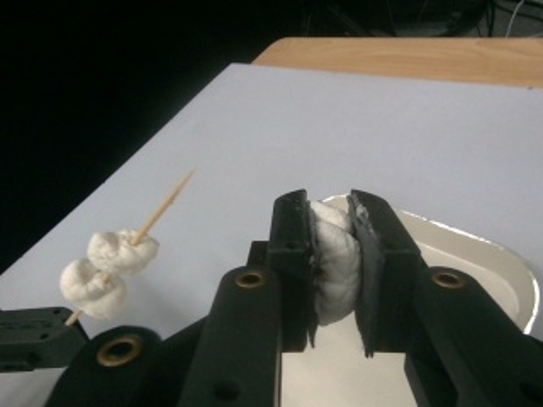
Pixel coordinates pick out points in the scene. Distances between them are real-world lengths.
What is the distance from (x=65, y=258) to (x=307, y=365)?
12.33 inches

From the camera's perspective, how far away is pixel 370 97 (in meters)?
0.352

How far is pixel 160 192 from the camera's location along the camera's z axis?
410 millimetres

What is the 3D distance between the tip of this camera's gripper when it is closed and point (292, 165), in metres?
0.232

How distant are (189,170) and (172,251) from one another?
11.0 cm

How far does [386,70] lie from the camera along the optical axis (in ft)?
1.322

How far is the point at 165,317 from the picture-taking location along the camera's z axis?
0.290 meters

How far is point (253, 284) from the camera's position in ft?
0.227

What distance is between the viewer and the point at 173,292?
30.4cm

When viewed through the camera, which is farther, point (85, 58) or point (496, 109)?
point (85, 58)

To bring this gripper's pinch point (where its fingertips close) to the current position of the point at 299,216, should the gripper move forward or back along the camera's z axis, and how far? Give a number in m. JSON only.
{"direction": "back", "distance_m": 0.022}

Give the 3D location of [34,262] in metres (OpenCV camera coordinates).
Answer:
(-0.270, 0.067, 0.434)

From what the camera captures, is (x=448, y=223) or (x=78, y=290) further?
(x=448, y=223)

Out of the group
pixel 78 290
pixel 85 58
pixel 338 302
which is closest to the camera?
pixel 338 302

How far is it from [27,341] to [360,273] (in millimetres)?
155

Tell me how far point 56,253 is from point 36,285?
0.039m

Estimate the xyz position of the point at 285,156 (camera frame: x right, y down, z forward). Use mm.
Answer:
(14, -44, 352)

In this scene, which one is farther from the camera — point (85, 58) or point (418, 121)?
point (85, 58)

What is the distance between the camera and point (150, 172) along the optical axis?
449 millimetres

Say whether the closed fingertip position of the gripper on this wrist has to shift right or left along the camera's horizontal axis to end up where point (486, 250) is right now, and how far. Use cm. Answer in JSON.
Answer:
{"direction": "right", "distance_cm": 10.4}

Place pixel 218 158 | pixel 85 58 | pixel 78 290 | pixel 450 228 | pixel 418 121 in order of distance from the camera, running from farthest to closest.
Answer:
1. pixel 85 58
2. pixel 218 158
3. pixel 418 121
4. pixel 450 228
5. pixel 78 290

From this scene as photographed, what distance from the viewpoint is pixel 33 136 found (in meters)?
0.684

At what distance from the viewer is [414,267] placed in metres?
0.072

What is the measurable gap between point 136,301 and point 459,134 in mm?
294

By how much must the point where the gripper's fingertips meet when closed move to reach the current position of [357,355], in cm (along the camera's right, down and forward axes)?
(3.4, 7.9, 9.4)

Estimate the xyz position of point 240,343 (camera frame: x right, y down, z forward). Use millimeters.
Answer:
(-5, 21, 55)
